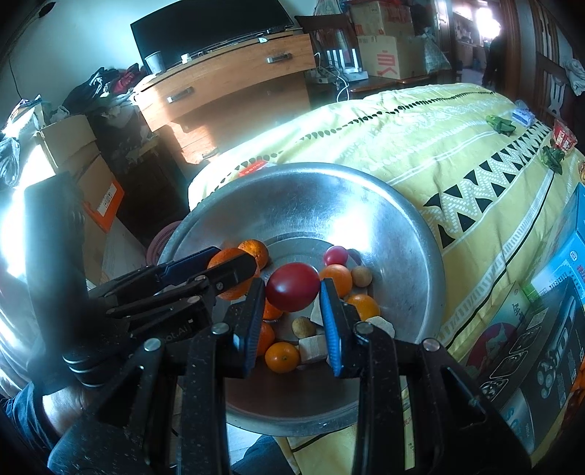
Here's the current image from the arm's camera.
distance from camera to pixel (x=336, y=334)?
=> Maybe 3.1 in.
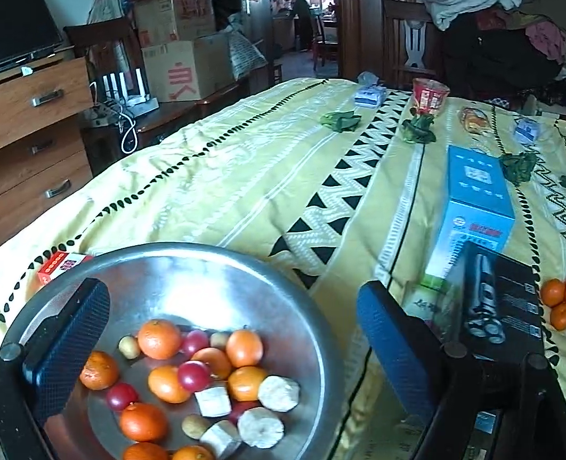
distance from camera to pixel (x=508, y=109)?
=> Maybe 48.8 in.
